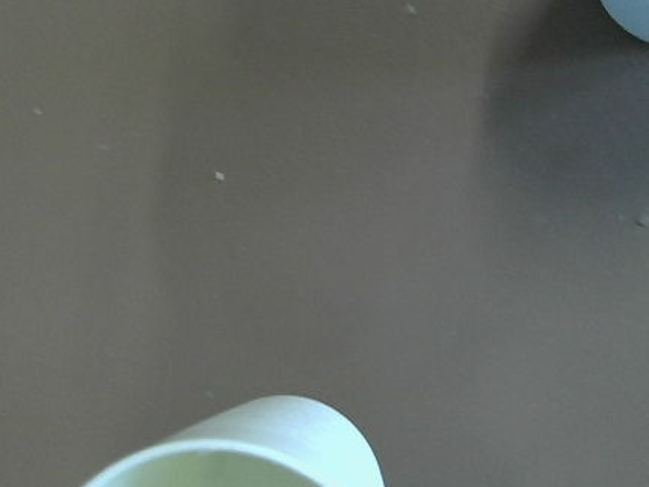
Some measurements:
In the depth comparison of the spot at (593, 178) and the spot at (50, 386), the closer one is the spot at (593, 178).
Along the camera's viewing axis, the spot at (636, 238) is 9.2 inches out.
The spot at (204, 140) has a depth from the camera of 9.9 inches.
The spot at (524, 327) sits 9.6 inches from the camera.
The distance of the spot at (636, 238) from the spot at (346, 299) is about 4.0 inches.
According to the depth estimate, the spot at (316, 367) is 10.1 inches from the camera.
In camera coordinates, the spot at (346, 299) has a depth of 9.9 inches.
